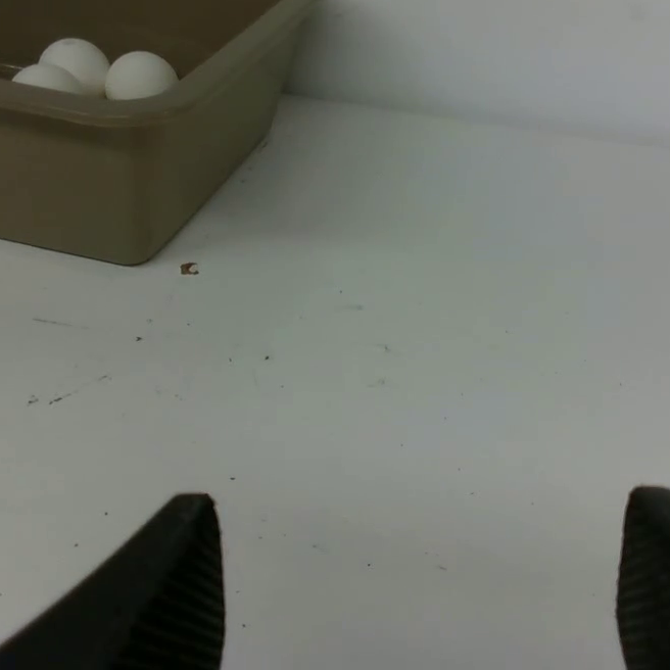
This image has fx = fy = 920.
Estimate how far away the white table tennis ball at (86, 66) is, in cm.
50.3
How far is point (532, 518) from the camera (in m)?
0.321
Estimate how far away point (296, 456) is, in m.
0.336
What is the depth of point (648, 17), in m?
0.539
